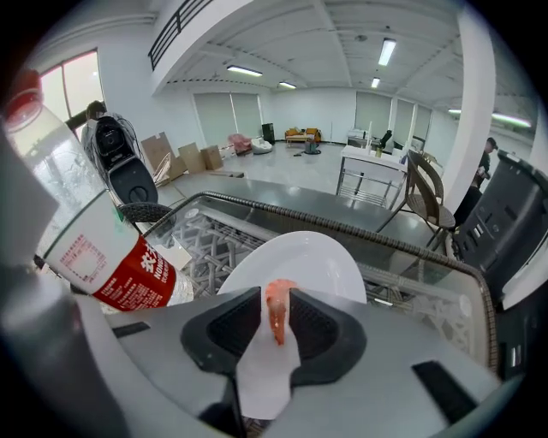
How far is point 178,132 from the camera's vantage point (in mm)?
2441

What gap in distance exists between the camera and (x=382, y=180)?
1034 mm

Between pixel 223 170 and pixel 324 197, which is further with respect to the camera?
pixel 223 170

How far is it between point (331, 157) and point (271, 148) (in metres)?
2.155

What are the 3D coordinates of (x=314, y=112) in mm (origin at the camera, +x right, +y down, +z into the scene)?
(1574, -4380, 4091)

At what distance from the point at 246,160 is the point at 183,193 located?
7.944 feet

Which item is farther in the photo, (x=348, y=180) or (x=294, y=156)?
(x=294, y=156)

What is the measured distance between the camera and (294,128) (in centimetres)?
477.4

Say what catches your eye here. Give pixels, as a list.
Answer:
- white plate (318, 257)
- red-capped bottle (82, 231)
- shrimp (277, 315)

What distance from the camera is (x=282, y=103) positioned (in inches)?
168.27

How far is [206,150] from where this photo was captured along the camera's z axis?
117.82 inches

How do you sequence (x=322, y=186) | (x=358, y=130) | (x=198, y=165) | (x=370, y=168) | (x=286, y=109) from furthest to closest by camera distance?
(x=286, y=109) → (x=358, y=130) → (x=198, y=165) → (x=322, y=186) → (x=370, y=168)

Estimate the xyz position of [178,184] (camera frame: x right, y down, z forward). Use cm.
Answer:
(-227.5, -91.5, 258.5)

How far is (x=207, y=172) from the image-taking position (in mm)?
3152

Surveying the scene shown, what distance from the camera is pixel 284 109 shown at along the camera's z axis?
14.513 ft

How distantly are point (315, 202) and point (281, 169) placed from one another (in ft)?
6.394

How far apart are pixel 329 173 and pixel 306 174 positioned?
1.706ft

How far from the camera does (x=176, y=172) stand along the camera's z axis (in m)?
2.821
